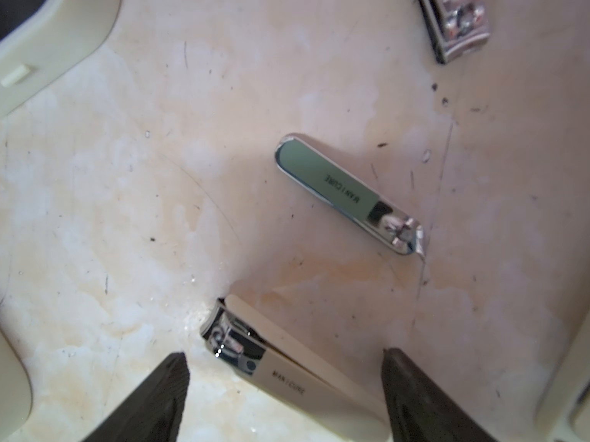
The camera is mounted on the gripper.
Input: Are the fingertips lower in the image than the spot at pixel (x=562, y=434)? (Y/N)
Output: N
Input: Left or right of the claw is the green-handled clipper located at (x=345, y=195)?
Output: right
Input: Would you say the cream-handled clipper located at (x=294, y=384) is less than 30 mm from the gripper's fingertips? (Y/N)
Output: Y
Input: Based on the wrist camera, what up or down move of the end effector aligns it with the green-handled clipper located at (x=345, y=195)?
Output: 57 mm up
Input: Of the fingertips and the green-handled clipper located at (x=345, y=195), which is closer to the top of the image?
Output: the green-handled clipper located at (x=345, y=195)
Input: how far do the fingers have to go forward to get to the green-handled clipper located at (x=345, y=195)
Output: about 23 mm
